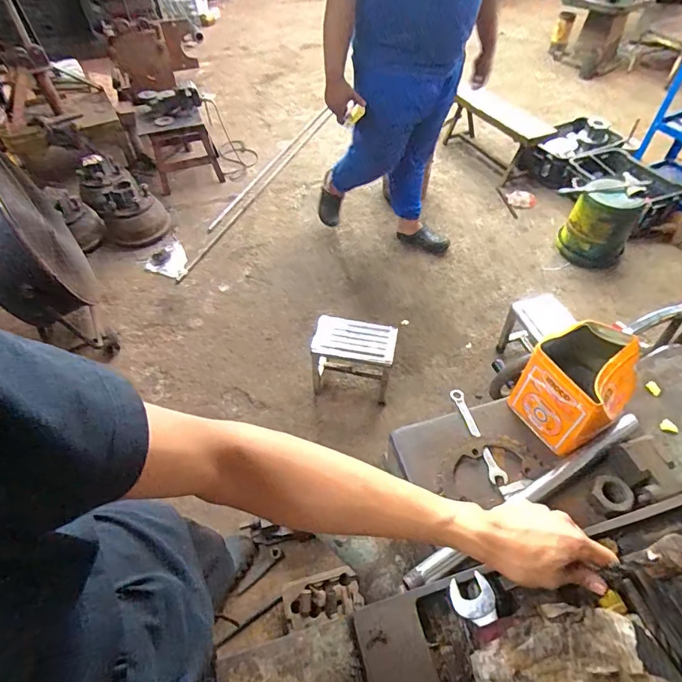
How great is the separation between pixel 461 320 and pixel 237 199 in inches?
52.14

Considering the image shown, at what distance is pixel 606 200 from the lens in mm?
1966

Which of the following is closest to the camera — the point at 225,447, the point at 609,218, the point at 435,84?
the point at 225,447

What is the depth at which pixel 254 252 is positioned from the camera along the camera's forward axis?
87.71 inches

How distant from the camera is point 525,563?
15.43 inches

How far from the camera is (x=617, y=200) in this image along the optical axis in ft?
6.470

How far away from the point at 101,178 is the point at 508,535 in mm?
2358

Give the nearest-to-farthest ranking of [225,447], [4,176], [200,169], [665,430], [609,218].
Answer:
[225,447], [665,430], [4,176], [609,218], [200,169]

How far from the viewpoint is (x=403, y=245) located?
226.1 centimetres

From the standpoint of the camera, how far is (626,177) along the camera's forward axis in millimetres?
2015

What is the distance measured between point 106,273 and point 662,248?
8.816ft

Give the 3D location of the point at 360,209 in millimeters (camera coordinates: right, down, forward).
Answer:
(104, -683, 2308)

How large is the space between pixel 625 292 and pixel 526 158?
95.9 centimetres

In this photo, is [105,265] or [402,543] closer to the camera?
[402,543]

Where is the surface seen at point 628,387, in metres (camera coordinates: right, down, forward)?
(0.382, 0.062, 0.588)

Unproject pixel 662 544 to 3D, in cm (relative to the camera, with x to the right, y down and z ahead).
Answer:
(31.3, 19.8, 43.1)

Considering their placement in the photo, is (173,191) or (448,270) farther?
(173,191)

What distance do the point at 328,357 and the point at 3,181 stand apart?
1.240 metres

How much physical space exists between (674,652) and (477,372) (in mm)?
1352

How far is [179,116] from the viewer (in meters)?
2.212

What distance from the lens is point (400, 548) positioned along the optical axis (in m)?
0.729

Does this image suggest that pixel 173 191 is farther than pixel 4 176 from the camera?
Yes

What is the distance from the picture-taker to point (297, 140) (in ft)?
8.907
